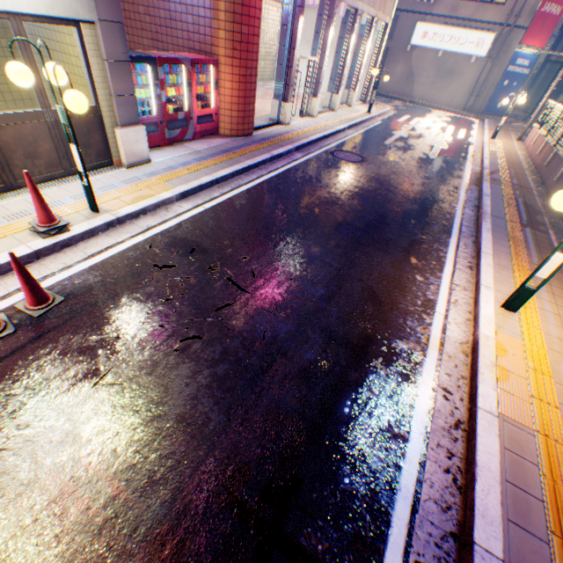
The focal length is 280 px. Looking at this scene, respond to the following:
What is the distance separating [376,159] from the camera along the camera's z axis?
10992mm

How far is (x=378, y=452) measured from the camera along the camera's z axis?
2.98 metres

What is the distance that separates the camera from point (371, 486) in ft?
8.97

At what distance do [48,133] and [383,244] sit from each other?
7.00m

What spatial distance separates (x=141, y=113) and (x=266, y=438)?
26.6 ft

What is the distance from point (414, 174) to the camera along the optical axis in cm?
1027

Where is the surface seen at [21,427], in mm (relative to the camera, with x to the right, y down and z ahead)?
(-2487, 1393, 2693)

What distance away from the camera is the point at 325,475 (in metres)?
2.75

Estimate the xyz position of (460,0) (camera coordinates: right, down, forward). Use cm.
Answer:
(1403, -2203, 2206)

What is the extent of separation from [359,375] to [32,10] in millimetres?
7239

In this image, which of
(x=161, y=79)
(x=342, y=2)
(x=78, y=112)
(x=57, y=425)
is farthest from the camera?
(x=342, y=2)

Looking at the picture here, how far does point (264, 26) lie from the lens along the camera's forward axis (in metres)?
18.7

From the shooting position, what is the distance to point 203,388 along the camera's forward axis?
127 inches

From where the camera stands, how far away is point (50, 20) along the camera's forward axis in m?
4.68

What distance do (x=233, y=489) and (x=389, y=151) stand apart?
520 inches

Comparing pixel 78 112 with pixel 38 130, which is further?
pixel 38 130

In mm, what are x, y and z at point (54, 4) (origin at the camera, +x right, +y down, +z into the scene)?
(-3619, -4403, 4480)

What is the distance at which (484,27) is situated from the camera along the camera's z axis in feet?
72.5

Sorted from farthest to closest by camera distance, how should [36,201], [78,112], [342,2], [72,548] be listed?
[342,2], [36,201], [78,112], [72,548]

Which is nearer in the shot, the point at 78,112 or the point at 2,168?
the point at 78,112

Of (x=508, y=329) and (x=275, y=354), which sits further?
(x=508, y=329)

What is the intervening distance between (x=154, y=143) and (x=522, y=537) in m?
9.75

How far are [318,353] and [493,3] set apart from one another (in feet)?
107
